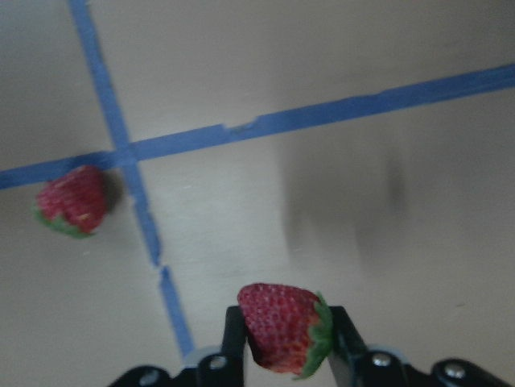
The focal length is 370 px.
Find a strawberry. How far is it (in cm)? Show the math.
Pixel: (288, 318)
Opposite edges: (247, 330), (331, 330)
Span in the image = 331 - 247 = 84 px
Real span ≈ 3.0 cm
Distance = focal length · real span / span in the image = 370 · 3.0 / 84 = 13.2 cm
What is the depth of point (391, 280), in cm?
19.3
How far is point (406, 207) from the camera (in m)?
0.183
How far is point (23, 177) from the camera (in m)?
0.203
